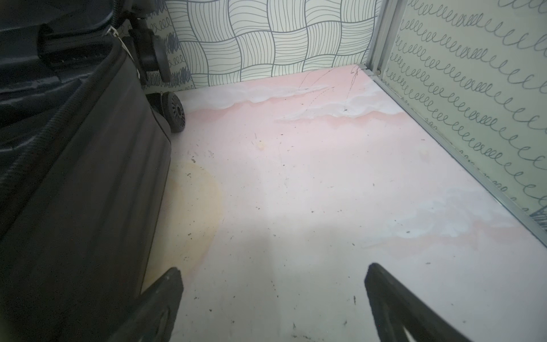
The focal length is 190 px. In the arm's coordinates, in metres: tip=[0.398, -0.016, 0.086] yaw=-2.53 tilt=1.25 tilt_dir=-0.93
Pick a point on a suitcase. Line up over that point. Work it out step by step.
Suitcase: pixel (86, 133)
Going straight down, the gripper lands at: (277, 311)
Gap right in the image ~ -0.109 m
Gap up in the image ~ 0.062 m
Image right, in the arm's axes = (cos(yaw), sin(yaw)) = (cos(-2.53), sin(-2.53)) = (-0.819, -0.574)
Image up, in the arm's axes = (-sin(yaw), cos(yaw)) = (0.574, -0.819)
Move = gap right * image right + gap up * image up = -0.109 * (-0.819, -0.574) + 0.062 * (0.574, -0.819) = (0.125, 0.012) m
Goal = tip + move = (0.398, -0.016) + (0.125, 0.012) = (0.523, -0.004) m
Distance to move = sqrt(0.125**2 + 0.012**2) = 0.126 m
Lined up before moving (within 0.02 m)? 0.126 >= 0.02, so no
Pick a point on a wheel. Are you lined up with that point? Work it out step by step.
Wheel: pixel (171, 106)
Going straight down, the gripper lands at: (277, 311)
Gap right in the image ~ -0.139 m
Gap up in the image ~ 0.207 m
Image right, in the arm's axes = (cos(yaw), sin(yaw)) = (cos(-2.53), sin(-2.53)) = (-0.819, -0.574)
Image up, in the arm's axes = (-sin(yaw), cos(yaw)) = (0.574, -0.819)
Move = gap right * image right + gap up * image up = -0.139 * (-0.819, -0.574) + 0.207 * (0.574, -0.819) = (0.233, -0.090) m
Goal = tip + move = (0.398, -0.016) + (0.233, -0.090) = (0.631, -0.106) m
Distance to move = sqrt(0.233**2 + (-0.090)**2) = 0.250 m
Lined up (within 0.02 m)? 0.250 >= 0.02, so no
